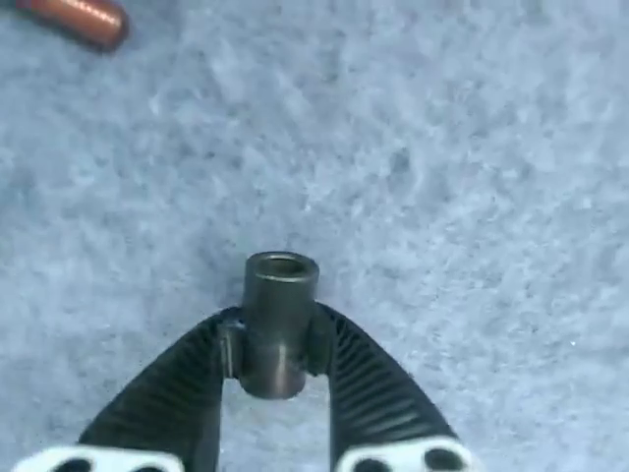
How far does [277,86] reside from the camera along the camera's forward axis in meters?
0.107

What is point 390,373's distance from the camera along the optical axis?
97mm

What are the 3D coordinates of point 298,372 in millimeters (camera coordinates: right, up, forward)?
(-6, -35, 112)

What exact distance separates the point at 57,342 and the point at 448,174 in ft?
0.419

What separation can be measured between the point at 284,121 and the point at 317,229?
0.030 meters

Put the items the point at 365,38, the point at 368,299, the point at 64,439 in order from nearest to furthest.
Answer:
the point at 365,38 < the point at 368,299 < the point at 64,439

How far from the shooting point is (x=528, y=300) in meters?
0.128

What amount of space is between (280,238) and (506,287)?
0.066 m

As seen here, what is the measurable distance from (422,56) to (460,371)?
0.305 feet

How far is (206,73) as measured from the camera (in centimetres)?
10.7

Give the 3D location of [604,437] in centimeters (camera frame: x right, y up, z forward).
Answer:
(9.4, -6.7, 14.7)

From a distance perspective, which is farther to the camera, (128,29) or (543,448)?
(543,448)

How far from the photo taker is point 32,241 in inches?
4.94

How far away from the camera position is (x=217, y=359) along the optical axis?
0.346 feet

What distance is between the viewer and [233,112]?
110mm

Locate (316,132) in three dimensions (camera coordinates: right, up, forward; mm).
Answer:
(-1, 26, 111)

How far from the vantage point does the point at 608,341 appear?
0.435ft

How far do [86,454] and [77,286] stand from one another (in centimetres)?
6.9

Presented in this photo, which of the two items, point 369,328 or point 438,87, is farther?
point 369,328

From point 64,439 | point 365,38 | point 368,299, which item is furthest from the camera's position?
point 64,439

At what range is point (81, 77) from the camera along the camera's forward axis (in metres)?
0.108

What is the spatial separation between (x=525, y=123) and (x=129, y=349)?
0.427 ft

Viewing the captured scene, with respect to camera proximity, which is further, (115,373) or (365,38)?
(115,373)
